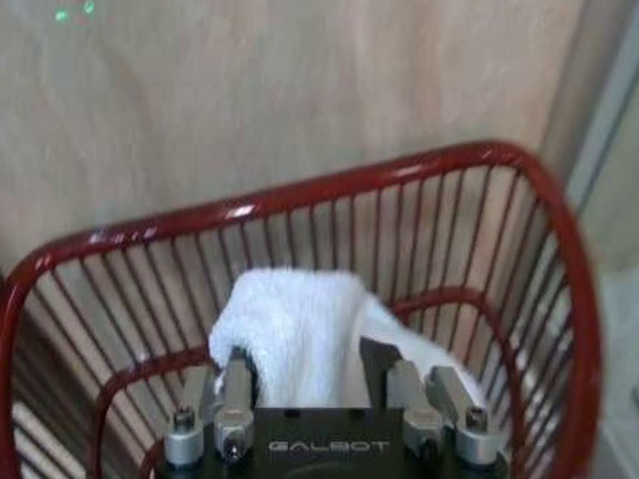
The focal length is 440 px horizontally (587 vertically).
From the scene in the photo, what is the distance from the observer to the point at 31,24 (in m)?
0.22

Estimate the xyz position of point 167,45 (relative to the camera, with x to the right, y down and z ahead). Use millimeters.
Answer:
(-89, -85, 247)

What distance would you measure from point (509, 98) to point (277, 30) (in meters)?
0.18

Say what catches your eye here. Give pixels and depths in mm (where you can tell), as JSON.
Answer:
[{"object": "towel", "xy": [295, 307]}, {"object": "hamper", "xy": [261, 210], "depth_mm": 315}]

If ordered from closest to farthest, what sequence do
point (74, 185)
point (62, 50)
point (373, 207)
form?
point (62, 50) → point (74, 185) → point (373, 207)

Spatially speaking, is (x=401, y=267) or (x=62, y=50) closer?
(x=62, y=50)

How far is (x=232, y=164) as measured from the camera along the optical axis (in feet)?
1.00

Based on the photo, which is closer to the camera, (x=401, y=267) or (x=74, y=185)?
(x=74, y=185)

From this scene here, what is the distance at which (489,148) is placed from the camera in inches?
13.23

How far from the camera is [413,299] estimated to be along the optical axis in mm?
428

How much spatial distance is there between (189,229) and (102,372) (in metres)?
0.17

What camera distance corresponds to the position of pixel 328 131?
1.013 ft

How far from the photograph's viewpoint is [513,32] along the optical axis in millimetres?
299

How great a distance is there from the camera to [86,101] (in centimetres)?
25.5

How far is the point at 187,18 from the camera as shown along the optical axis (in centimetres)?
24.2

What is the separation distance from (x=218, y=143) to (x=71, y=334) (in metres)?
0.19

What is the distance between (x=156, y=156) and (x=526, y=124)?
0.925 feet

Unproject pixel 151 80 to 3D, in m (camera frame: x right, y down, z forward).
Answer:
(-0.102, -0.072, 0.257)
